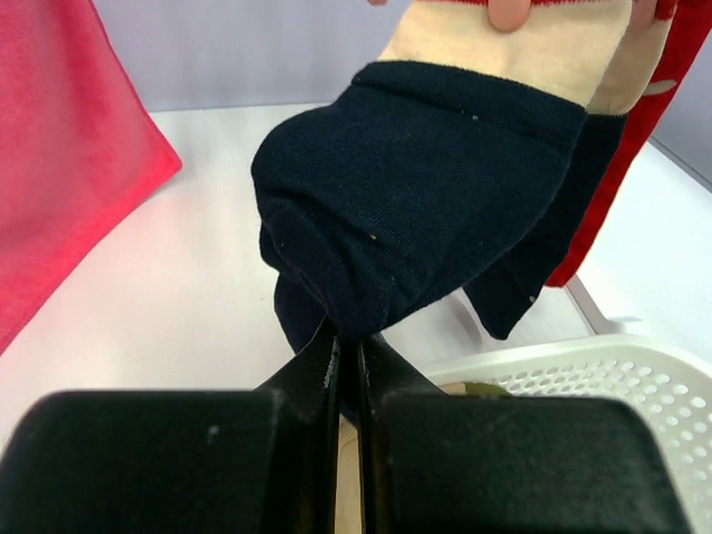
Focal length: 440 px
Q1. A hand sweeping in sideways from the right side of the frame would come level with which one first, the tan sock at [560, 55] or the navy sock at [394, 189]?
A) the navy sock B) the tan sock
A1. B)

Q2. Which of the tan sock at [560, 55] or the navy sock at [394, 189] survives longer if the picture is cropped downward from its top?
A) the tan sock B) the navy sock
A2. B)

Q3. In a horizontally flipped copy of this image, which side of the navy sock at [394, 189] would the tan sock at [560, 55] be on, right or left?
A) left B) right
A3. A)

